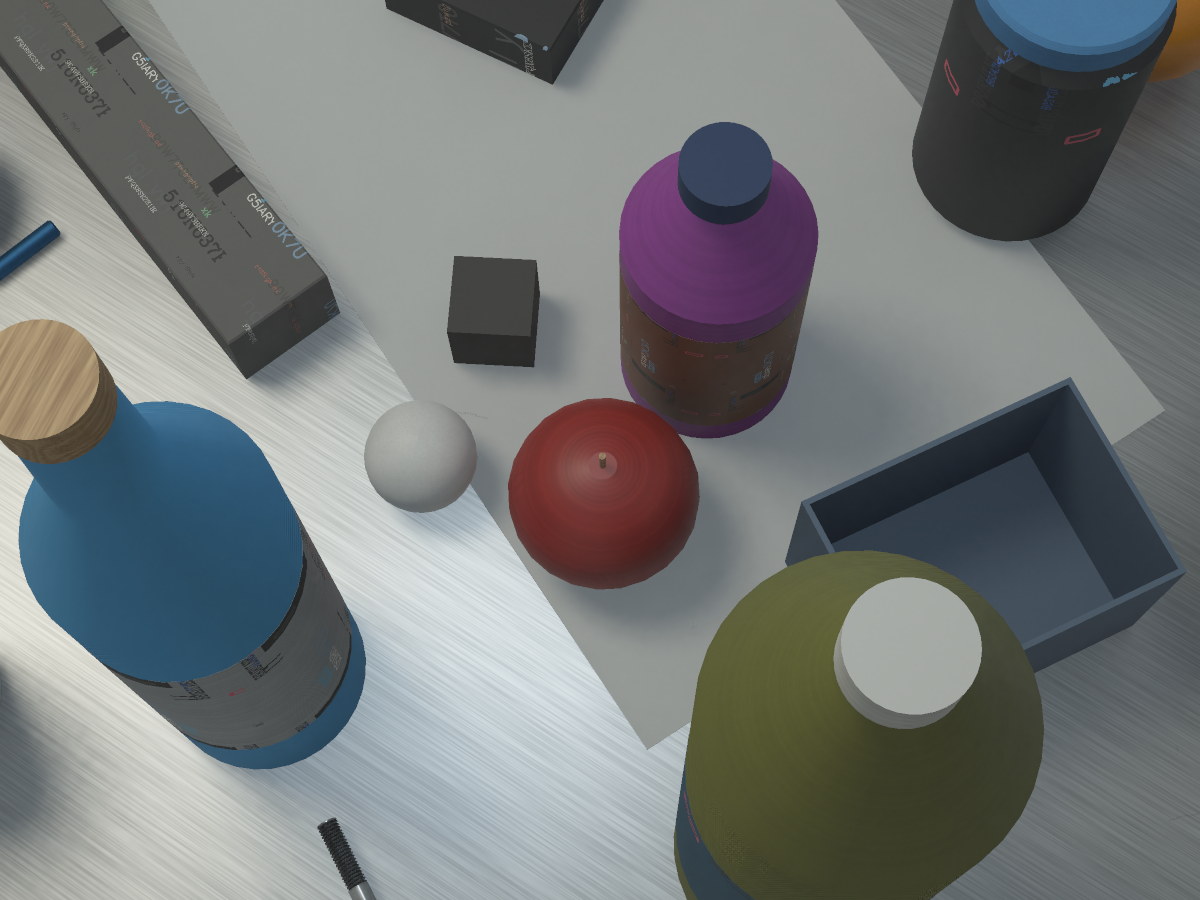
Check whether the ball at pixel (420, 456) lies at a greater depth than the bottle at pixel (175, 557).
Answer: yes
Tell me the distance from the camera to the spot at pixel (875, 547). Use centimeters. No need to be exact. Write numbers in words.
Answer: seventy-four centimetres
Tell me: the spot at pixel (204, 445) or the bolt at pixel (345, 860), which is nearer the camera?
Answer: the spot at pixel (204, 445)
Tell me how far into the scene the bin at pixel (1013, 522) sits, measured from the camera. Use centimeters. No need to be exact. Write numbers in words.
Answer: seventy-four centimetres
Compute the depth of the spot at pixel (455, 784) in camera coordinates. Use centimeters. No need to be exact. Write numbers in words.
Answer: seventy-two centimetres
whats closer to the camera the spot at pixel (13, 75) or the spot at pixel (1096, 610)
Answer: the spot at pixel (1096, 610)
